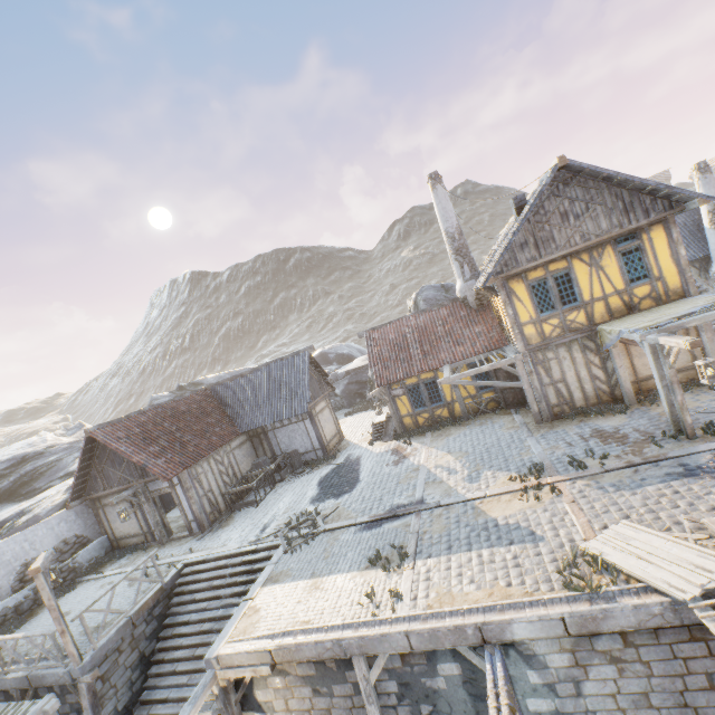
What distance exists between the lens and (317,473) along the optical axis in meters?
17.9

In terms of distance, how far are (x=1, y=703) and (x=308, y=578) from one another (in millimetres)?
9092

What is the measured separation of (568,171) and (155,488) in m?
20.7

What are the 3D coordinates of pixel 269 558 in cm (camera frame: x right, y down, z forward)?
(-299, 683, 1218)

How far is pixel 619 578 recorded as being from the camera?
6.51 m

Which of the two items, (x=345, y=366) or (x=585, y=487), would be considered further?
(x=345, y=366)

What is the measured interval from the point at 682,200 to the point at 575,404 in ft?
24.7

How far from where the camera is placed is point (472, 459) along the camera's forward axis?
43.4ft

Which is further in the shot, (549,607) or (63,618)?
(63,618)

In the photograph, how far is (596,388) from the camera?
13.4 meters

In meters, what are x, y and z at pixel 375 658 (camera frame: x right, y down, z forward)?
(0.38, 6.27, 7.44)

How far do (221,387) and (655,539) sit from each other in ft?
68.4

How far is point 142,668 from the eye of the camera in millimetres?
11156

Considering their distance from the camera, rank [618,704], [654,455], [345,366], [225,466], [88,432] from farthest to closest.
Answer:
[345,366]
[225,466]
[88,432]
[654,455]
[618,704]

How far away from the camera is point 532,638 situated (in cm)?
639

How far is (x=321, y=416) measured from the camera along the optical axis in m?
20.4

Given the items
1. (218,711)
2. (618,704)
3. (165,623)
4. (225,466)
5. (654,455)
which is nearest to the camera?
(618,704)

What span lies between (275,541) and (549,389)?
1159cm

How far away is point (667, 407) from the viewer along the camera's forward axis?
1016 centimetres

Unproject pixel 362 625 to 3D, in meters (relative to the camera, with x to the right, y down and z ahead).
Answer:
(0.11, 5.65, 7.55)

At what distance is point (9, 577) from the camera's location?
564 inches

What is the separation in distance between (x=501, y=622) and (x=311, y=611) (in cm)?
446

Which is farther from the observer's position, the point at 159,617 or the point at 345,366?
the point at 345,366
